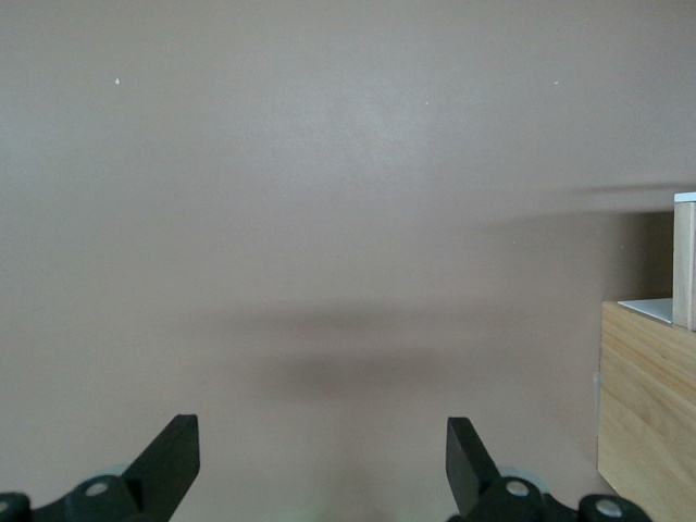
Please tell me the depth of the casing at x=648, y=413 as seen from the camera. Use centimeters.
About 49.4 cm from the camera.

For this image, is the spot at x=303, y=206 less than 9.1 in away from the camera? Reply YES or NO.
NO.

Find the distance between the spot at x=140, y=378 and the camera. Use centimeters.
Depth: 60.8 cm.

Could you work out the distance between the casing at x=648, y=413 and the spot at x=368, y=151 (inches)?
They're about 18.3 in apart.

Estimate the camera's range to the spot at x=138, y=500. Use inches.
About 4.4 in from the camera.

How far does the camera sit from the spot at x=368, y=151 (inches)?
It's roughly 21.6 in from the lens.

